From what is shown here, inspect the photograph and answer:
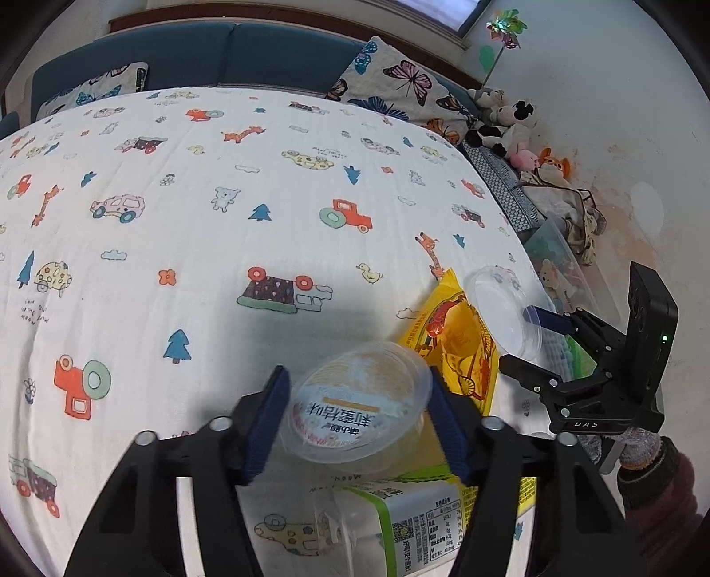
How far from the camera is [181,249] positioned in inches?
5.73

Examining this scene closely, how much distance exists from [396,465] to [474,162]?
1.235 m

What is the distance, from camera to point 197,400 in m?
0.114

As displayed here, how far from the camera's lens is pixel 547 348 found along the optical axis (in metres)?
0.242

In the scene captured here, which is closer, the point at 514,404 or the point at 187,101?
the point at 514,404

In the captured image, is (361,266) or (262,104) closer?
(361,266)

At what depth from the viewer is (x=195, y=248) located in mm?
150

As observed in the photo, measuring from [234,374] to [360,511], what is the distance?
90 mm

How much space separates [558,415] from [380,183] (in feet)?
0.831

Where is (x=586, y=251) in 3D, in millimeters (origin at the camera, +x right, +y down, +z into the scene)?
(840, -182, 712)

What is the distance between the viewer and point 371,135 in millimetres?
312

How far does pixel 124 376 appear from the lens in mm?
101

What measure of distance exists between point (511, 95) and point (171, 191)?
155.8 cm

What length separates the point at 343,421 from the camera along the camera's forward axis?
0.099 meters

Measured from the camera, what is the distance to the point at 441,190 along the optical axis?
0.995 feet

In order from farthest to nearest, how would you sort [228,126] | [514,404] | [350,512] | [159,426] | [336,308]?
[228,126] > [514,404] > [336,308] > [159,426] > [350,512]

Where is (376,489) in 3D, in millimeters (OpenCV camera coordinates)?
(9, 77, 94)
